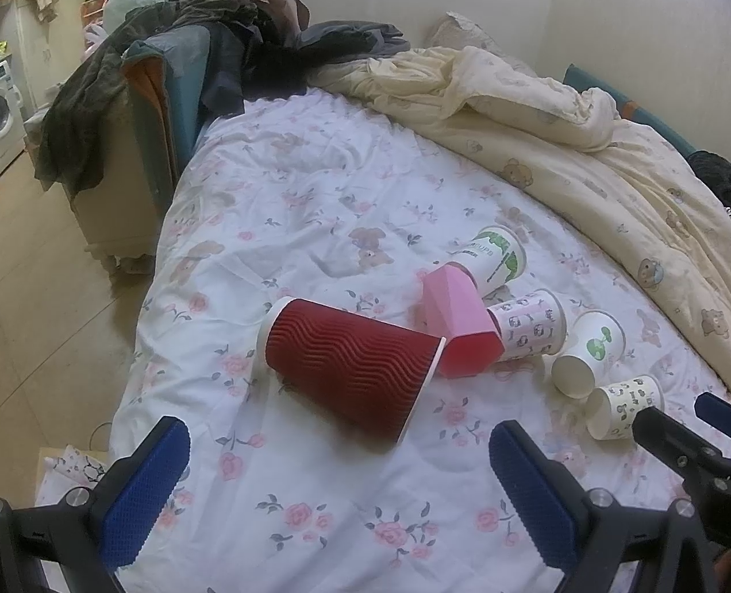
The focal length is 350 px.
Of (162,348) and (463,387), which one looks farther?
(463,387)

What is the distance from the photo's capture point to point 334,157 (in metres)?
0.545

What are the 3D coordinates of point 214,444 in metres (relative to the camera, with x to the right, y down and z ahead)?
(-0.105, 0.103, 0.215)

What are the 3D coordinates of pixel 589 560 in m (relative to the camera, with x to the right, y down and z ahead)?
(0.046, 0.050, 0.044)

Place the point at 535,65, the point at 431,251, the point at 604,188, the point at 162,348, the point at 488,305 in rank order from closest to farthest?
the point at 162,348 → the point at 488,305 → the point at 431,251 → the point at 604,188 → the point at 535,65

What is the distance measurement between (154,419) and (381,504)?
0.585 ft

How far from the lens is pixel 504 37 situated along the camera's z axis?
1.344 meters

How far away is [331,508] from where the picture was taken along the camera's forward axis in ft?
0.698

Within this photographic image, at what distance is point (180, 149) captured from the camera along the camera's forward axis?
45.7 cm

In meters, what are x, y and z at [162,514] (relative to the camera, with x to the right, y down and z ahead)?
(-0.128, 0.139, 0.167)

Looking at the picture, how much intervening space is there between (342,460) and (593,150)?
0.824m

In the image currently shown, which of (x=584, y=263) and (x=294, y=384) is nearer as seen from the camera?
(x=294, y=384)

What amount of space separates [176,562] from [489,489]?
24.0 centimetres

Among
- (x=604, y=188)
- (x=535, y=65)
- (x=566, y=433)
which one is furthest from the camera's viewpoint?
(x=535, y=65)

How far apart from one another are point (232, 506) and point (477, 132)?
666 mm

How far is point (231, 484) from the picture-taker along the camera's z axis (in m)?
0.209

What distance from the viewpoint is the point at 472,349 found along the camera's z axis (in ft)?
0.947

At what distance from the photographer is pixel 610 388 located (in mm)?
280

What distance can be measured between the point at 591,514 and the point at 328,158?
0.567m

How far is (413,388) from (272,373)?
12.7 centimetres

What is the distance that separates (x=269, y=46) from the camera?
29.97 inches

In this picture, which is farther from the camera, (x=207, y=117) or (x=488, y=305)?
(x=207, y=117)

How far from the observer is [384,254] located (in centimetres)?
41.2
